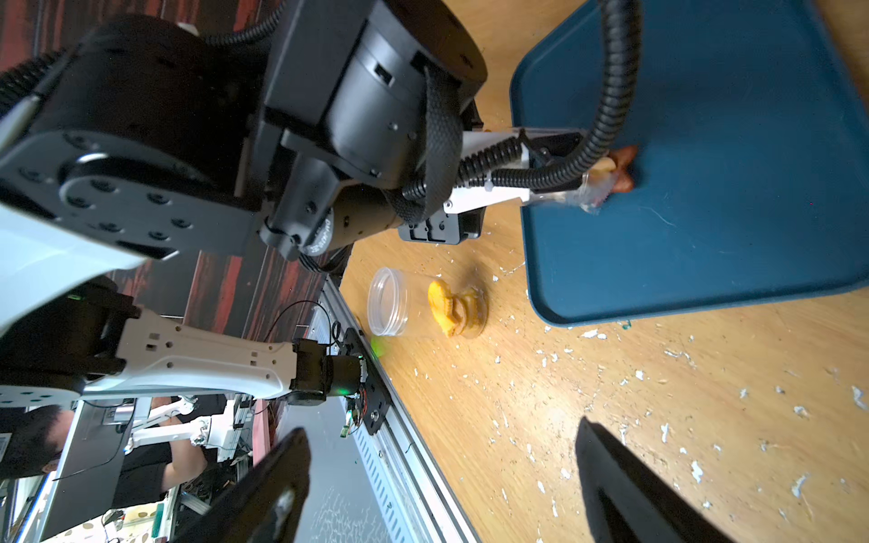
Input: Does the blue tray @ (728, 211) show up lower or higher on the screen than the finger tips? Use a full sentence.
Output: In the shot, the blue tray @ (728, 211) appears higher than the finger tips.
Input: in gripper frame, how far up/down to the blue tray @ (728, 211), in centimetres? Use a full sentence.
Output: The gripper's vertical error to the blue tray @ (728, 211), expressed in its own frame, is 2.8 centimetres up.
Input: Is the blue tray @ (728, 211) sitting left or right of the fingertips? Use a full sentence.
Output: From the hand's current position, the blue tray @ (728, 211) is to the right.
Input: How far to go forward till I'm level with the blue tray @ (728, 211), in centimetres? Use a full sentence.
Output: In the gripper's forward direction, the gap from the tips to the blue tray @ (728, 211) measures 14.2 centimetres.
